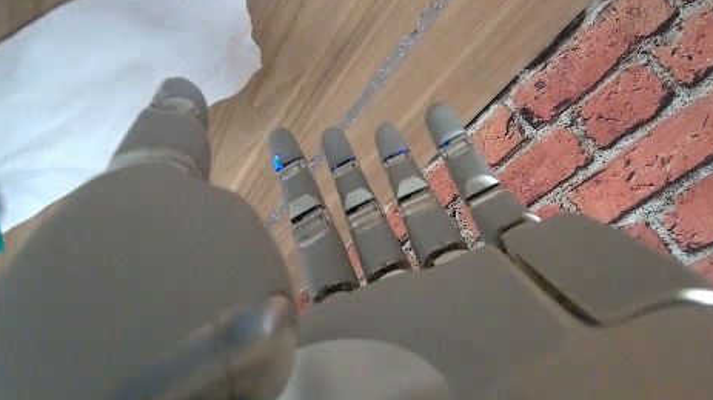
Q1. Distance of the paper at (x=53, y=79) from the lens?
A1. 14.6 centimeters

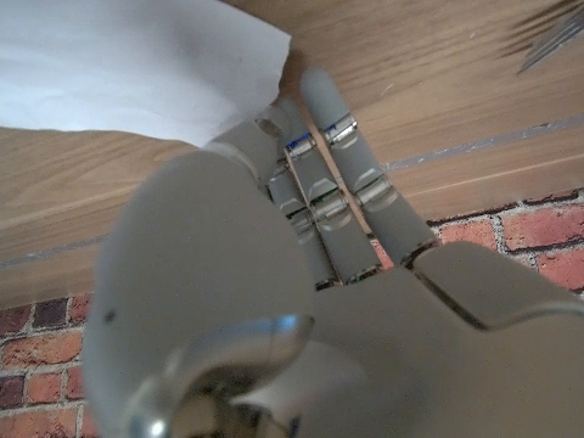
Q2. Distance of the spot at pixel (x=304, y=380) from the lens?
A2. 5.4 centimeters

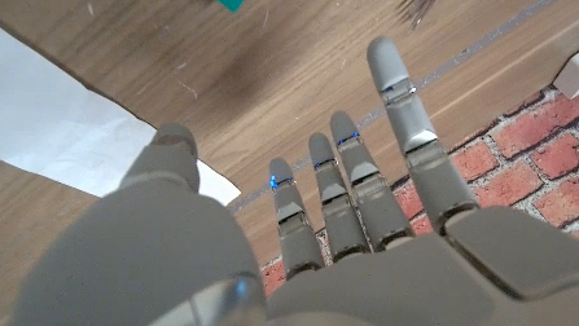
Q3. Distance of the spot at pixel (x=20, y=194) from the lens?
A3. 23.8 centimeters

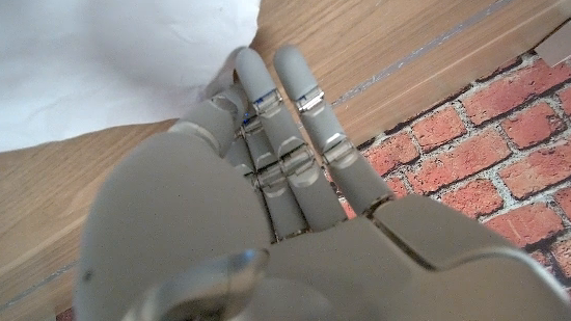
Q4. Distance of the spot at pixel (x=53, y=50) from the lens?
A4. 8.2 centimeters

